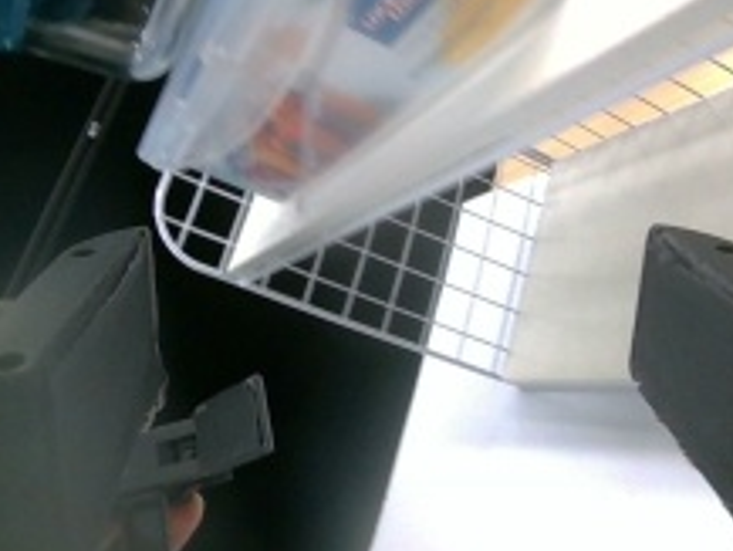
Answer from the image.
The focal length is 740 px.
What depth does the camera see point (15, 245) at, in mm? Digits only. 1217
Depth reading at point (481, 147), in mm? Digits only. 186
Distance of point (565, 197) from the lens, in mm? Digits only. 472
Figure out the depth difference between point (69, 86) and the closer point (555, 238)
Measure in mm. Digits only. 869
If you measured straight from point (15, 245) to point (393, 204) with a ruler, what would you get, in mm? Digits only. 1149
